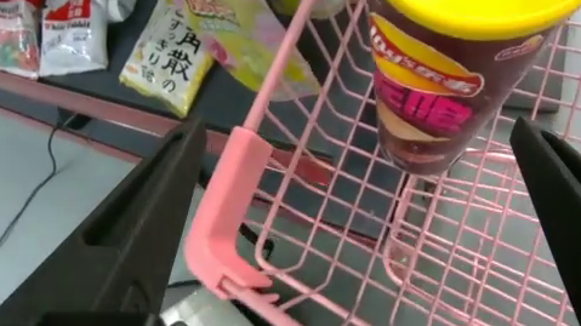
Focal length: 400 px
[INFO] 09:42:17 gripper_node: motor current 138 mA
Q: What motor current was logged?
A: The logged motor current was 138 mA.
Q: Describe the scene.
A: A pink wire basket with a plastic corner piece sits between two dark gripper fingers, and a container with a yellow lid and a colorful label is in or above it. Behind it, several small snack-like packets lie on a dark shelf with a reddish edge. A thin black cable hangs at the left over a pale surface.
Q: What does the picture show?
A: It shows a robot gripper's view of a pink wire basket with a yellow-lidded container, next to a shelf of small packets.
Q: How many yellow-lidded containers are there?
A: Just one.
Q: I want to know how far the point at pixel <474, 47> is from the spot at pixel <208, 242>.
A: 15.0 cm
